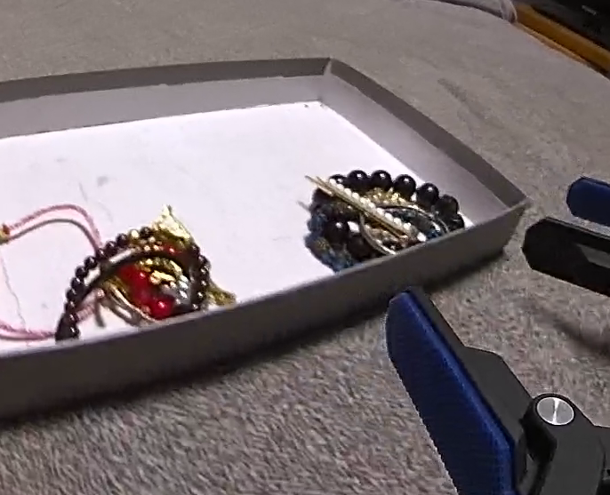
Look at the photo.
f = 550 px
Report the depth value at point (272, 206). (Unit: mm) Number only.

290

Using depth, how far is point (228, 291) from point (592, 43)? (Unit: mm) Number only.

1500

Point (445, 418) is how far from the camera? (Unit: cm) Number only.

9.5

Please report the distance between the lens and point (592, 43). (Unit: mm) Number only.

1324

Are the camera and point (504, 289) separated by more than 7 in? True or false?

true

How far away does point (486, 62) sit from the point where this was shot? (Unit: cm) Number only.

63.5

